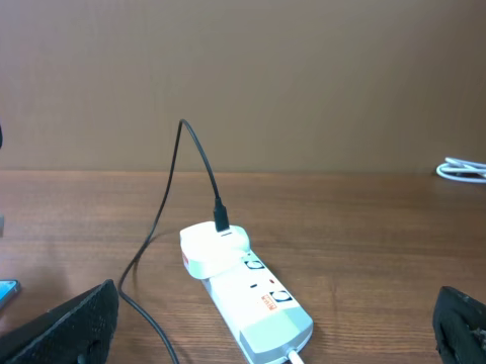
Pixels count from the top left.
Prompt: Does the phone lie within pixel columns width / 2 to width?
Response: no

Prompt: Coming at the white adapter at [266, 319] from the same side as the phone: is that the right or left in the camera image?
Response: left

